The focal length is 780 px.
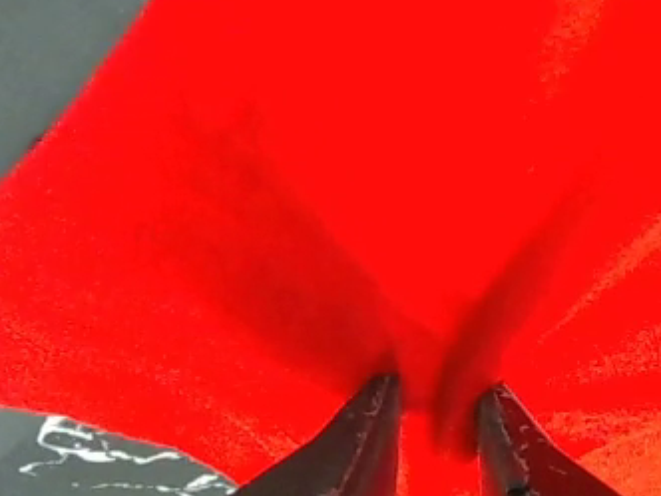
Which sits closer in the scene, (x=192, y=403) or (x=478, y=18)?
(x=478, y=18)

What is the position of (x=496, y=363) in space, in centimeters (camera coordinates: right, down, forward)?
(2.9, 2.0, 13.4)

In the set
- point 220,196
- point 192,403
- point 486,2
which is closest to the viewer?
point 486,2

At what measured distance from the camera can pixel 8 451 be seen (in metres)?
0.180

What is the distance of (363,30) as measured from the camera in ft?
0.351

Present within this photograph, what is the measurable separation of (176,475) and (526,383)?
0.279 ft

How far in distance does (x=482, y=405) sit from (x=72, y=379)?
8.0 centimetres

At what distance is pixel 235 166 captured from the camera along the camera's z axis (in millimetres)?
123

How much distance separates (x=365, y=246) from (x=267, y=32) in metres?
0.037

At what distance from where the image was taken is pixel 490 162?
0.115 metres

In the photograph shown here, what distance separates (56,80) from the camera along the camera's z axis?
0.397 feet

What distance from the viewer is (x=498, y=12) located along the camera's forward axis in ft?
0.335

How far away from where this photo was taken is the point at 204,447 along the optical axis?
16.4 cm

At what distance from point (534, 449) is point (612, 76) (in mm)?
52

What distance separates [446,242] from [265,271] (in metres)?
0.031

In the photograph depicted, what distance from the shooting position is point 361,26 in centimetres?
10.7

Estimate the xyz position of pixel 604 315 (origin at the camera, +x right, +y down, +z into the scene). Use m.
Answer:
(0.046, 0.011, 0.125)

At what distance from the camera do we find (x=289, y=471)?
0.316 feet

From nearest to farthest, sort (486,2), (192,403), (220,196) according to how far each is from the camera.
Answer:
(486,2), (220,196), (192,403)

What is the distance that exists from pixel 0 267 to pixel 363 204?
0.066 m

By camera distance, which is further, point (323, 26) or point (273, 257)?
point (273, 257)

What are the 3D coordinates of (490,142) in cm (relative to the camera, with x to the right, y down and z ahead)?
(2.4, -1.5, 11.3)
